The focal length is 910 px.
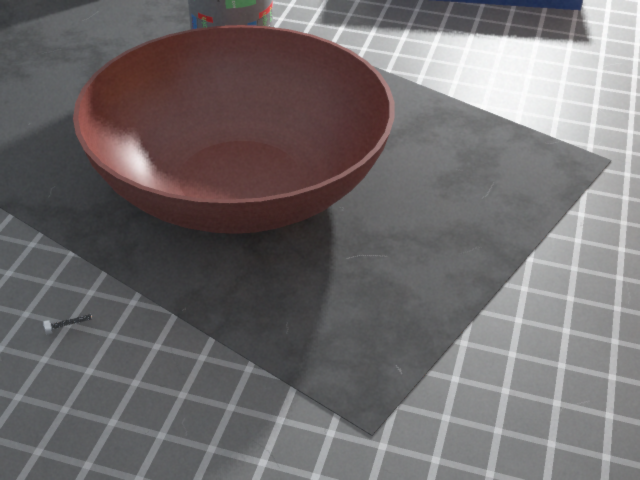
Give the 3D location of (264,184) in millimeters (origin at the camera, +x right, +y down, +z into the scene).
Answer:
(-35, -35, 580)

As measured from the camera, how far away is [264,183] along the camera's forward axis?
0.581 meters

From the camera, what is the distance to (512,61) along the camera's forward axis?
71.0cm

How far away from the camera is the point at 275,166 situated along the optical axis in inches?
23.40

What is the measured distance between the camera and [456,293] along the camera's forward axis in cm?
51.5

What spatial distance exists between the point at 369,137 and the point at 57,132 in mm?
219

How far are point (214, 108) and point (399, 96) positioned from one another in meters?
0.139

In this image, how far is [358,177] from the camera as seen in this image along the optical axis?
1.682ft

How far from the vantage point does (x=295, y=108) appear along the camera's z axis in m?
0.622

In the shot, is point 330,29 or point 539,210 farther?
point 330,29

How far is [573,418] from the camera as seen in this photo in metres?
0.452

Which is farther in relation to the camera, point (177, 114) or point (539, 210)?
point (177, 114)

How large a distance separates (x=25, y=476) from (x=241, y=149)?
0.874ft

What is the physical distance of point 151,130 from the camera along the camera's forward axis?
0.601 meters

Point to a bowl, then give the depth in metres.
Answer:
(234, 126), 0.624 metres

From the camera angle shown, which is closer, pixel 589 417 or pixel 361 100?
pixel 589 417

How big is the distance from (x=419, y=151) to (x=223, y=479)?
0.928ft

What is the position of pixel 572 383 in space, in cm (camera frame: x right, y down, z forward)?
(13.0, 7.4, 46.9)
